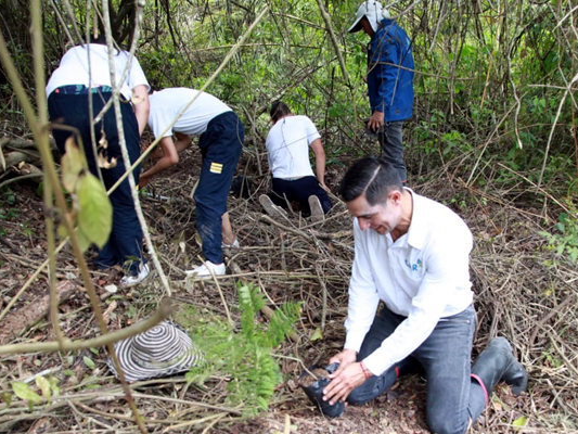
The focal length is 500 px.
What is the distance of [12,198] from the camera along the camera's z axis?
3639mm

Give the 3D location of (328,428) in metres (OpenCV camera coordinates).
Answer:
(0.18, 0.98, 2.33)

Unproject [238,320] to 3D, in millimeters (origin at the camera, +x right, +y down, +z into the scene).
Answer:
(-300, 619, 3040)

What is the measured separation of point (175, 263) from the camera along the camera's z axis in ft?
11.7

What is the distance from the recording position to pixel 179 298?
10.4ft

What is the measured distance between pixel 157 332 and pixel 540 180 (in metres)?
2.98

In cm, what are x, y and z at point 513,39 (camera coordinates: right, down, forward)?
(182, -144, 397)

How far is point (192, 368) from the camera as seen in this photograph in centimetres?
210

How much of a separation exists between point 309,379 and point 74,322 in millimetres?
1355

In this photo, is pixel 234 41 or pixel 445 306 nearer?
pixel 445 306

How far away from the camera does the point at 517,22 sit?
371 cm

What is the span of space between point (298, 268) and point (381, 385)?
1.18 metres

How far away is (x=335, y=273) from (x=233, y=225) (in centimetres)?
114

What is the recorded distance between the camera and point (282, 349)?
2.85 m

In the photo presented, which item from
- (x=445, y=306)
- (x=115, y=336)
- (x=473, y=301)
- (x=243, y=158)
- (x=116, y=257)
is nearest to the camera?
(x=115, y=336)

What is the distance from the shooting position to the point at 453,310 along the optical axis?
2517 mm

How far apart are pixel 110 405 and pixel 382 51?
3316 millimetres

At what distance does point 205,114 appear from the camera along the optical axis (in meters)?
3.64

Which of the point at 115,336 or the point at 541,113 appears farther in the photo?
the point at 541,113

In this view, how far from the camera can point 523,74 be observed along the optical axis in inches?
178

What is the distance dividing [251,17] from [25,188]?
2.57m

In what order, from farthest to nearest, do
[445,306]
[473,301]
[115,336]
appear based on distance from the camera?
[473,301] → [445,306] → [115,336]

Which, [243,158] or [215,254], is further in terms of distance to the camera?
[243,158]
